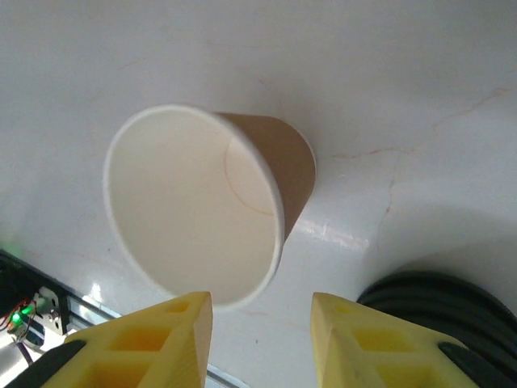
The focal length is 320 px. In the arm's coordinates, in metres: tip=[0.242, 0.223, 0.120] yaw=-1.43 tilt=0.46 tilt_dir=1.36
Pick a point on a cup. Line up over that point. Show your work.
Cup: at (202, 212)
Where the gripper would land: (341, 197)
Gap right in the picture ≈ -0.071 m
Gap up in the picture ≈ -0.006 m
Picture right, in the arm's axes = (cos(yaw), sin(yaw)) = (cos(-1.43), sin(-1.43)) = (0.140, -0.990)
Picture up, in the arm's axes = (-sin(yaw), cos(yaw)) = (0.990, 0.140)
Move = gap right × picture right + gap up × picture up = -0.071 × (0.140, -0.990) + (-0.006) × (0.990, 0.140) = (-0.016, 0.069) m
Goal = tip + move = (0.242, 0.223) + (-0.016, 0.069) = (0.226, 0.292) m
Length of the move = √((-0.016)² + 0.069²) = 0.071 m
Lined up before moving (within 0.02 m)? 0.071 ≥ 0.02, so no
